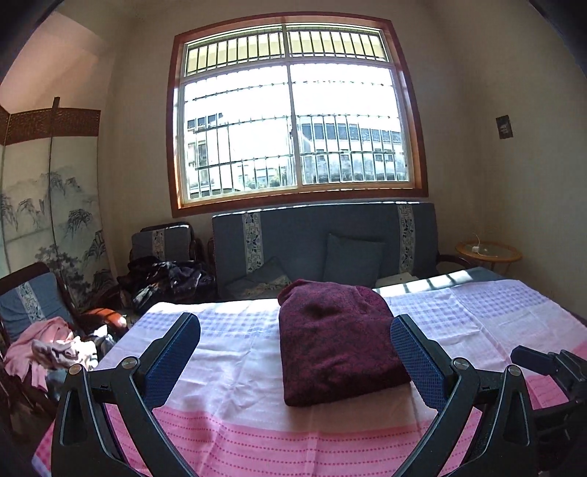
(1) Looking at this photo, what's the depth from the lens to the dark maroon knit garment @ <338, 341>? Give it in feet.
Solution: The dark maroon knit garment @ <338, 341> sits 1.4 feet from the camera.
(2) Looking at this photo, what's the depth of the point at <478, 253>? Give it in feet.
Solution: The point at <478, 253> sits 3.7 feet from the camera.
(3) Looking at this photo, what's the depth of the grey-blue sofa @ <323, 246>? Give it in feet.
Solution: The grey-blue sofa @ <323, 246> sits 4.7 feet from the camera.
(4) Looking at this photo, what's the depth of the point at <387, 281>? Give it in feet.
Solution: The point at <387, 281> sits 4.5 feet from the camera.
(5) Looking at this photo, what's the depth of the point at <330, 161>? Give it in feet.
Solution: The point at <330, 161> sits 5.6 feet from the camera.
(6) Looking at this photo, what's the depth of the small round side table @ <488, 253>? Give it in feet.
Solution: The small round side table @ <488, 253> sits 3.6 feet from the camera.
